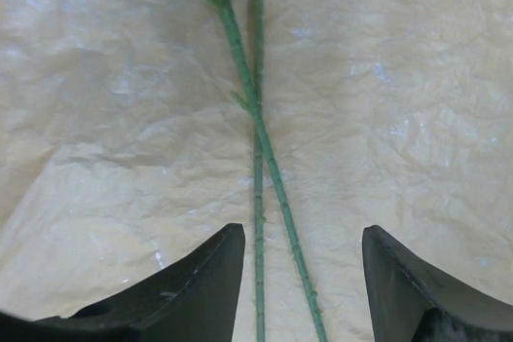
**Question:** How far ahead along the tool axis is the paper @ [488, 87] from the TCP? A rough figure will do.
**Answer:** 11 cm

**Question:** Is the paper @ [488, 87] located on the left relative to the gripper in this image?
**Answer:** No

